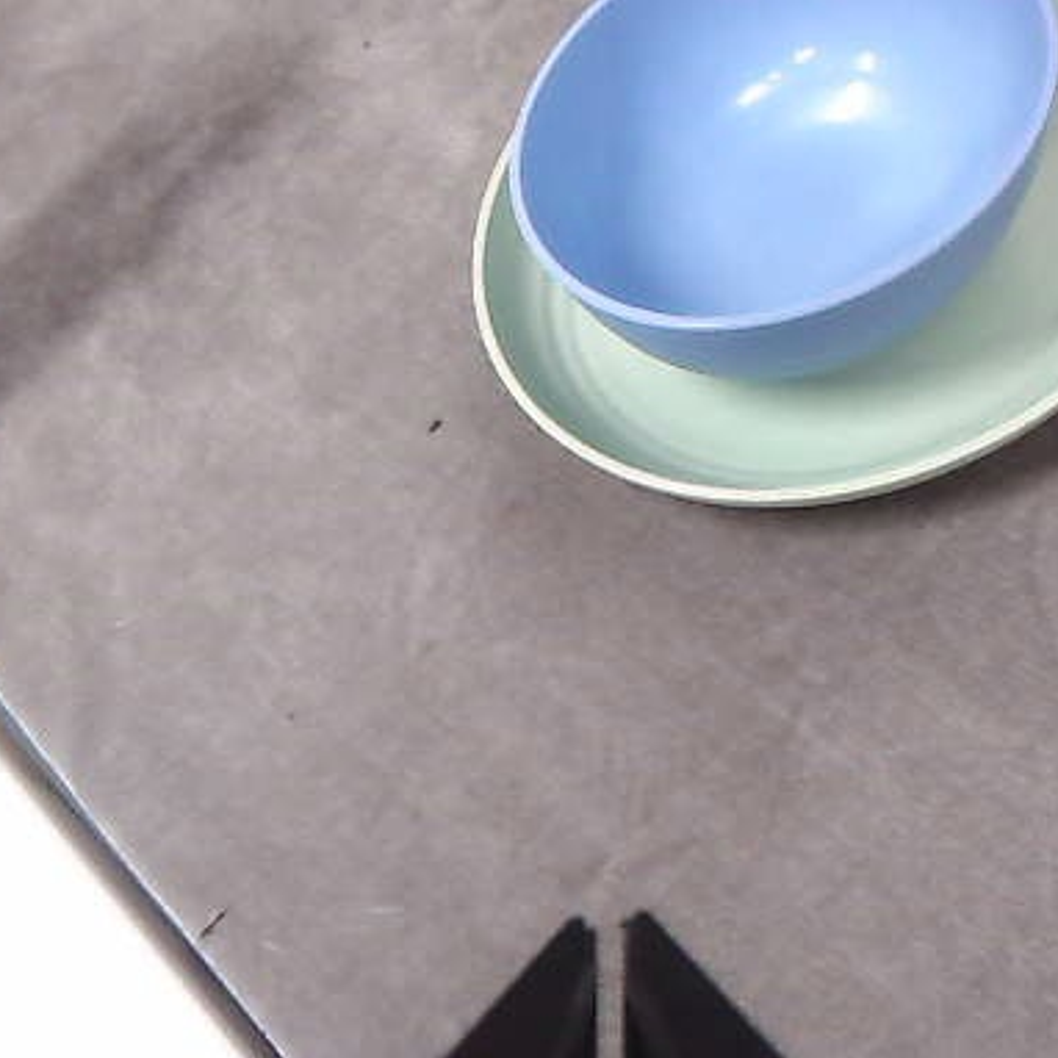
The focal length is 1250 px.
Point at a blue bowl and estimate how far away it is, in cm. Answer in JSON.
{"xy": [763, 184], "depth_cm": 36.8}
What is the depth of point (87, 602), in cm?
39.5
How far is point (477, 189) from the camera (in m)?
0.415
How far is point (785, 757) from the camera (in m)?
0.301
